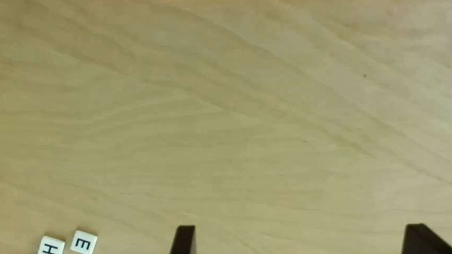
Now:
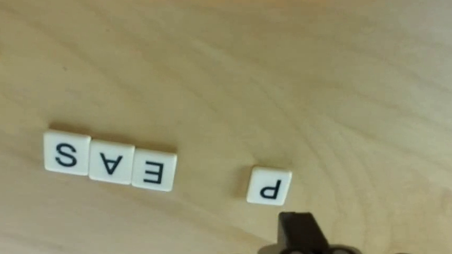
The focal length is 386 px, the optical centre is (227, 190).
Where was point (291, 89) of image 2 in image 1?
[232, 222]
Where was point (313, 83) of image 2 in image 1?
[242, 218]
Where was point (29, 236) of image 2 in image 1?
out of view
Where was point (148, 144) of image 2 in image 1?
out of view
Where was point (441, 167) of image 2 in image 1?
[324, 244]
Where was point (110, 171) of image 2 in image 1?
out of view
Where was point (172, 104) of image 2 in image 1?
hidden
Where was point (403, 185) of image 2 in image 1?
out of view
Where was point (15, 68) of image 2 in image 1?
[106, 238]
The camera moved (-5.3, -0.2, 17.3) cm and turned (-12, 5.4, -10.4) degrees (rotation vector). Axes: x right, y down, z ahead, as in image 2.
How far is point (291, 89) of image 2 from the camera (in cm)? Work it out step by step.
Same point in image 1: (232, 222)
Lens distortion: small
Corrected for the turn = (232, 222) rotated by (12, -5.4, 10.4) degrees = (197, 138)
Parallax in x = 197 - 291 = -94 px
Pixels from centre = 197 - 227 = -30 px
Depth = (focal length × move right - pixels from centre × move ahead) / parallax = (386 × (-5.3) - (-30) × 17.3) / (-94) = (-2045.8 - (-519)) / (-94) = -1526.8 / (-94) = 16.2 cm
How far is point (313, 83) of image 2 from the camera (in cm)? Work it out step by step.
Same point in image 1: (242, 218)
Lens distortion: small
Corrected for the turn = (242, 218) rotated by (12, -5.4, 10.4) degrees = (208, 136)
Parallax in x = 208 - 313 = -105 px
Pixels from centre = 208 - 227 = -19 px
Depth = (focal length × move right - pixels from centre × move ahead) / parallax = (386 × (-5.3) - (-19) × 17.3) / (-105) = (-2045.8 - (-328.7)) / (-105) = -1717.1 / (-105) = 16.4 cm
